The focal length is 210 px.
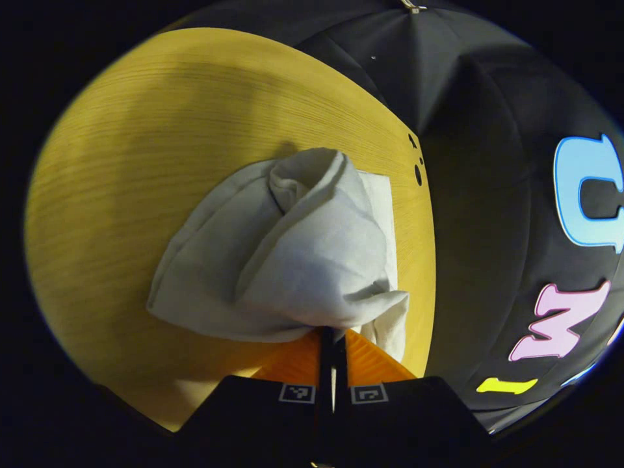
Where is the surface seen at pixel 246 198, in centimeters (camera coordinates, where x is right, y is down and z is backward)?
(-3.5, -2.2, -10.7)

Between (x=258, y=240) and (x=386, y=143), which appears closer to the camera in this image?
(x=258, y=240)

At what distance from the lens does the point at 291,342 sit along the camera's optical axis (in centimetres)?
10.5

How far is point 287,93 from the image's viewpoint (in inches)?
5.02

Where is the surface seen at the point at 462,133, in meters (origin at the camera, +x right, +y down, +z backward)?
(0.389, -0.311, -0.383)

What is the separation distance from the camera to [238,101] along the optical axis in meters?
0.100

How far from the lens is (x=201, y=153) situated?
8.8cm

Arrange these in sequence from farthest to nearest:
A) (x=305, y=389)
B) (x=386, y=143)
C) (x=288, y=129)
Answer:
(x=386, y=143), (x=288, y=129), (x=305, y=389)

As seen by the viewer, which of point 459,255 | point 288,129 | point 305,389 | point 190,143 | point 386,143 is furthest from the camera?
point 459,255

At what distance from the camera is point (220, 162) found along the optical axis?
9.7 cm

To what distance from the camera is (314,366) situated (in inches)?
3.13

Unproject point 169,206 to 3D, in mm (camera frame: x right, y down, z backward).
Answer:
(-65, -14, -78)

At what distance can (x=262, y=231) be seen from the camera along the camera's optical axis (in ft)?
0.358

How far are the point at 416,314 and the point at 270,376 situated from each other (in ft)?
1.226

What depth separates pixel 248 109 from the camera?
10.6 cm

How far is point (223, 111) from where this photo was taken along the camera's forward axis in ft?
0.307

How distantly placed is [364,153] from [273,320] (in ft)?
0.681

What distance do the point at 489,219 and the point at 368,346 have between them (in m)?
0.502

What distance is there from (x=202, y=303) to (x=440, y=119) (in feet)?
2.211

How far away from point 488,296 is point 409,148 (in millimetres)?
472

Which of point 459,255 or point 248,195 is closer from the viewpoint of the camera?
point 248,195

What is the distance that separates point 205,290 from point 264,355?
59 millimetres
